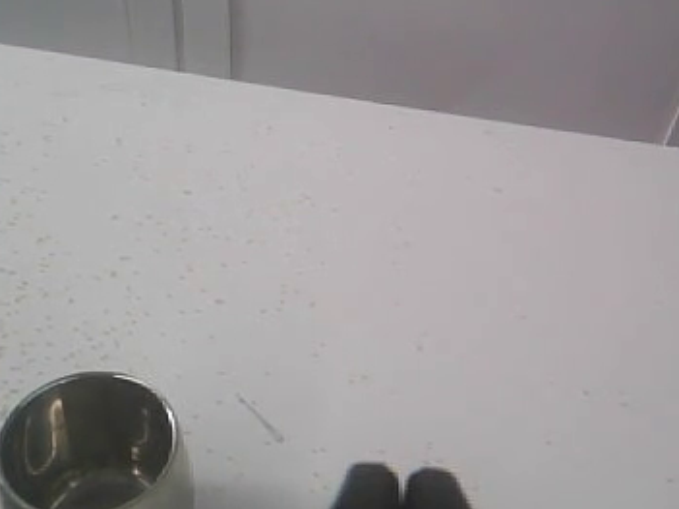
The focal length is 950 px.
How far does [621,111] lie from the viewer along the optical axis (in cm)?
104.0

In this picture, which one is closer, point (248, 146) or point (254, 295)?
point (254, 295)

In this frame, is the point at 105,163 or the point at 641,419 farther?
the point at 105,163

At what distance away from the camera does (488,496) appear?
451mm

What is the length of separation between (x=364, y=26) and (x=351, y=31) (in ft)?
0.054

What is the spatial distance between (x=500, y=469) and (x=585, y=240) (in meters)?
0.178

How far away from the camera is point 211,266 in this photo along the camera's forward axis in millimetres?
545

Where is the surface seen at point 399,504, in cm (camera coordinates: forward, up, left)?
(10.1, -2.7, -0.6)

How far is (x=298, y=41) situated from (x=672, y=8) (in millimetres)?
389

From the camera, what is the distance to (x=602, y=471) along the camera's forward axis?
0.464 m

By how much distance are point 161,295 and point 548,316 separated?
21.6 centimetres

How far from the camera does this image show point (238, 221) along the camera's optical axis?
0.571 metres

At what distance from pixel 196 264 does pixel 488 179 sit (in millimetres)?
197

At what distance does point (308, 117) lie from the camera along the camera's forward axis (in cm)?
64.4

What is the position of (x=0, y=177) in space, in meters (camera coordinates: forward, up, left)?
(0.585, 0.046, 0.200)

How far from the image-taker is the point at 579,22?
97.0 cm

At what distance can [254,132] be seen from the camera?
63.0 centimetres

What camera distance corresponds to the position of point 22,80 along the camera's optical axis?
0.651 m

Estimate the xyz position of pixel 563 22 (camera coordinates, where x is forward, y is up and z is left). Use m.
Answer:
(0.973, 0.238, -0.230)

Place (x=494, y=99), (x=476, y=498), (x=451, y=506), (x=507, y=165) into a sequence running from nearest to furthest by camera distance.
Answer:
1. (x=451, y=506)
2. (x=476, y=498)
3. (x=507, y=165)
4. (x=494, y=99)

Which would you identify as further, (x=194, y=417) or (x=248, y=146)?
(x=248, y=146)

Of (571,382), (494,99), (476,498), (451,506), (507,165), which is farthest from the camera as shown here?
(494,99)

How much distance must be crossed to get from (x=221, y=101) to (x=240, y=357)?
21.7 cm
